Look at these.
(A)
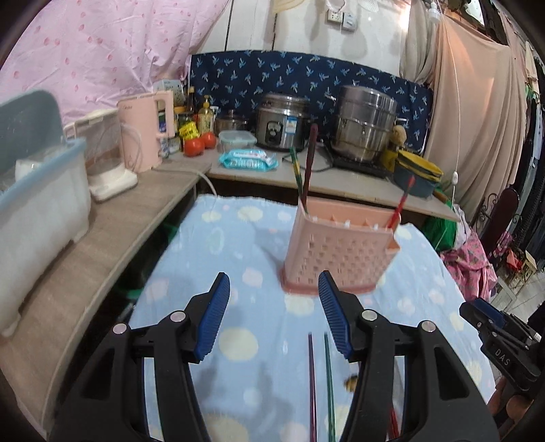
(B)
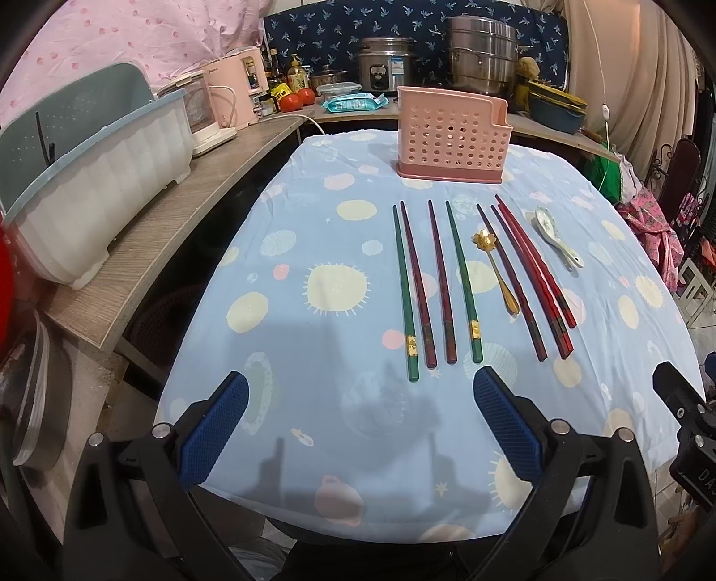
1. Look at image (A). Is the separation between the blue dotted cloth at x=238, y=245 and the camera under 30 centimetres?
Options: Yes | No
No
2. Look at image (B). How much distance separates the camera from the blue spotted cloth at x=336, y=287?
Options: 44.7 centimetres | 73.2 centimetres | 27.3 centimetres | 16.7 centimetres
27.3 centimetres
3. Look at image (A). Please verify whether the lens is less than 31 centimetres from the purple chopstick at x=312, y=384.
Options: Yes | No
Yes
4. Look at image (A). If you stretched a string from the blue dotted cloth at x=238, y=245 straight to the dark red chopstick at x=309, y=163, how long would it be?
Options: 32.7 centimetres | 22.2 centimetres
22.2 centimetres
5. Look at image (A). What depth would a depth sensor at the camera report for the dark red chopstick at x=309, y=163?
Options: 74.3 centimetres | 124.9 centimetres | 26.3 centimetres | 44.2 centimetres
26.3 centimetres
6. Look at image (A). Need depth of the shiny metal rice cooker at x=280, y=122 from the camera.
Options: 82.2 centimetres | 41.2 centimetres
82.2 centimetres
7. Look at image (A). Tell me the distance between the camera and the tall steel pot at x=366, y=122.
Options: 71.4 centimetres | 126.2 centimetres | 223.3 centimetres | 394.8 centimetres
71.4 centimetres
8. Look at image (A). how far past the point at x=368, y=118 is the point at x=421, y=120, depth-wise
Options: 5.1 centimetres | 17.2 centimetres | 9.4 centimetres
17.2 centimetres
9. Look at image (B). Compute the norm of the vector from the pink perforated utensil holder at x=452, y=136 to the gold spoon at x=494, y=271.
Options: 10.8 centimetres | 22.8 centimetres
22.8 centimetres
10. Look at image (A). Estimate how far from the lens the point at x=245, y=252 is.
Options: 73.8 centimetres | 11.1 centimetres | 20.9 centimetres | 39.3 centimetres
39.3 centimetres
